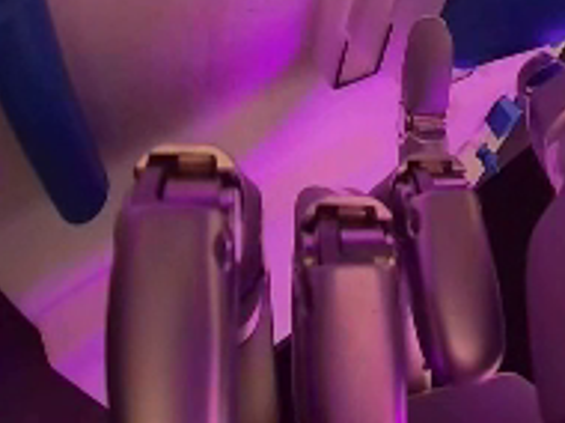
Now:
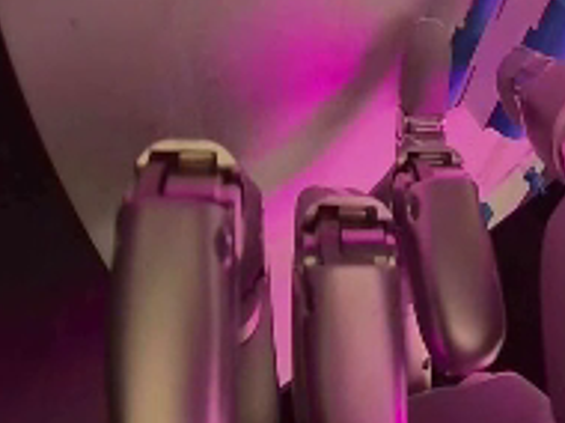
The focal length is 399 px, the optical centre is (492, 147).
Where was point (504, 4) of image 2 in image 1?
out of view
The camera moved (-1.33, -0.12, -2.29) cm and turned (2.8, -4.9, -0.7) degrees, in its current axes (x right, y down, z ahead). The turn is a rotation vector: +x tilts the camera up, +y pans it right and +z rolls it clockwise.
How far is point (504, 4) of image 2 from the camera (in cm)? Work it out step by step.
In image 1: out of view, so can't triangulate
Depth ≈ 13.3 cm
